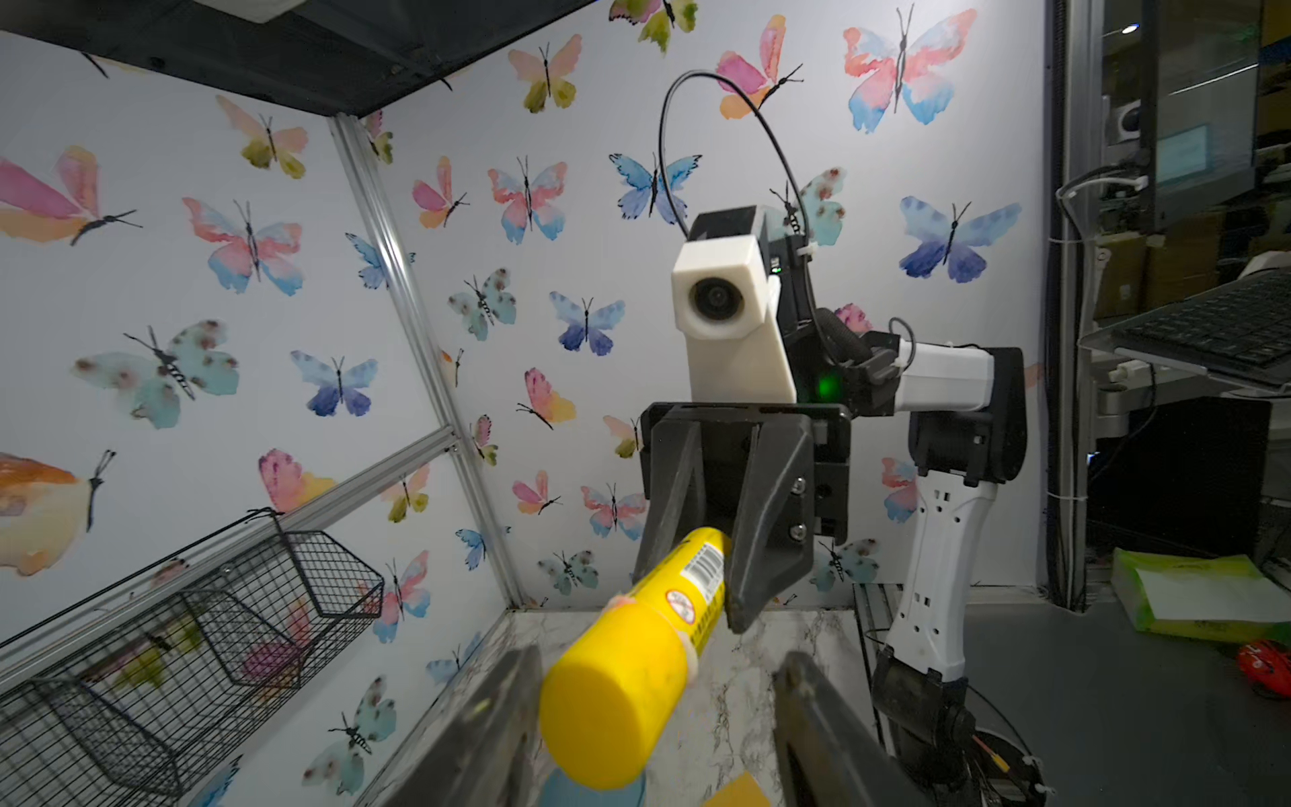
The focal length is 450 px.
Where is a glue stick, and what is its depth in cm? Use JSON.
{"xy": [616, 682], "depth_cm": 8.4}
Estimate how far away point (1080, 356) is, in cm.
59.4
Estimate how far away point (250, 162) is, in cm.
65.3
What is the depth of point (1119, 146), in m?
0.525
